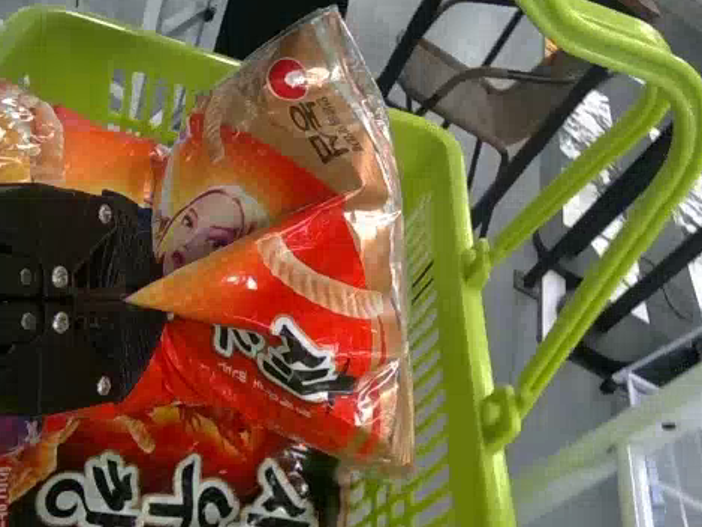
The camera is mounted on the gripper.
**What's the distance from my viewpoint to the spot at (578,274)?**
2.10 m.

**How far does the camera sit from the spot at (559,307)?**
1.98 m.

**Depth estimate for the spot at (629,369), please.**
1.79 m.

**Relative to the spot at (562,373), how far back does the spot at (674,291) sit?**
0.66 m.

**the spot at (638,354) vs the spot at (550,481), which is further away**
The spot at (638,354).

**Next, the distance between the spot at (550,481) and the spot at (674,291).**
2.53 m.

